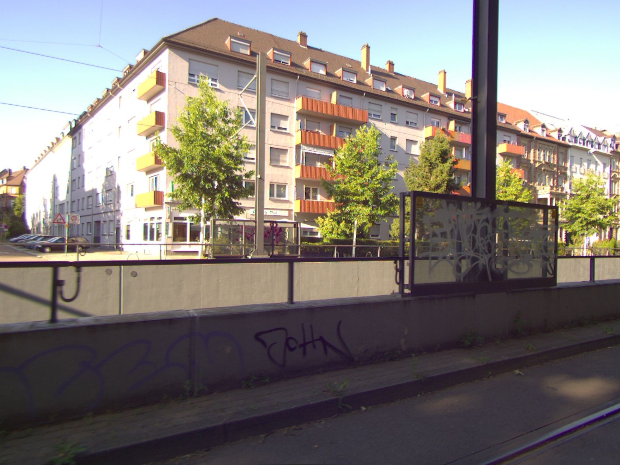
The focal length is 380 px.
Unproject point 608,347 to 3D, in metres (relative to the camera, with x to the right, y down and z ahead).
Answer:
(4.44, 1.64, 5.79)

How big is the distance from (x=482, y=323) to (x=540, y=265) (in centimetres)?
140

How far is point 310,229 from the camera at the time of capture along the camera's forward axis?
3498 centimetres

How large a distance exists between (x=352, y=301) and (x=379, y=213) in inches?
477

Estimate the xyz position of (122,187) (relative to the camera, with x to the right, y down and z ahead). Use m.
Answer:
(-17.72, -4.04, 35.56)

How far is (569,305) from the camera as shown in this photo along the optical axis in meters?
6.19

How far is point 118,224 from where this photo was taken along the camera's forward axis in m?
36.3

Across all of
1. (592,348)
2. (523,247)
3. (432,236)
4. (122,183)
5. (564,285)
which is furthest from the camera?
(122,183)

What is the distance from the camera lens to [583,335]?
628 centimetres

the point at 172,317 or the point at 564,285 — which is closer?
the point at 172,317

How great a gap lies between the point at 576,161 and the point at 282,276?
64234mm

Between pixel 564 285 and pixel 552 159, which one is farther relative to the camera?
pixel 552 159

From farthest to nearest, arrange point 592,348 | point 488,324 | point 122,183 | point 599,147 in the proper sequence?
point 599,147 → point 122,183 → point 592,348 → point 488,324

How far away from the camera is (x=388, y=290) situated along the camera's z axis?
48.2 ft

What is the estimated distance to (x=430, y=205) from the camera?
34.7 m

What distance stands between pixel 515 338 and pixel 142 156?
106 ft

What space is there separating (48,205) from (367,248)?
6231 centimetres

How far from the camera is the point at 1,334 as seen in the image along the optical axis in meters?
8.59

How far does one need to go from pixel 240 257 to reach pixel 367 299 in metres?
5.18

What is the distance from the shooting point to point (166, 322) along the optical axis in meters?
10.5

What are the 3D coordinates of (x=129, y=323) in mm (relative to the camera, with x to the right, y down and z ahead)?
(-4800, 2314, 9991)

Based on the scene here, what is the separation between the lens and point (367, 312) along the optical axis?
46.5 feet

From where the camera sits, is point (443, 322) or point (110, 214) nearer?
point (443, 322)
